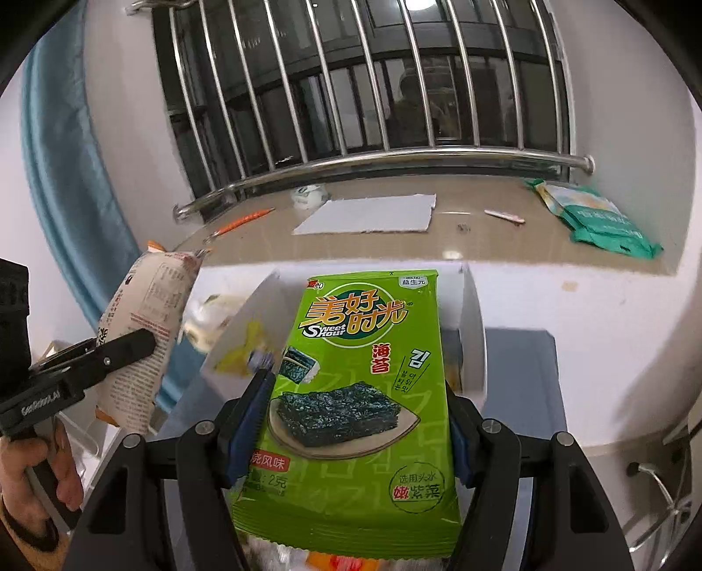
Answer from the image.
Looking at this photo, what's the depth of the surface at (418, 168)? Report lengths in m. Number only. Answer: 0.77
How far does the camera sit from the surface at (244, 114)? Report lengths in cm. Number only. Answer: 71
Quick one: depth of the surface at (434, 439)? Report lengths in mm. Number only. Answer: 76
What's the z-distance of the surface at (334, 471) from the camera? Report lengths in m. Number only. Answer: 0.07
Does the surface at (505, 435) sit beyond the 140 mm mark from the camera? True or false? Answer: false
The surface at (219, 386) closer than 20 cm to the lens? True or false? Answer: false
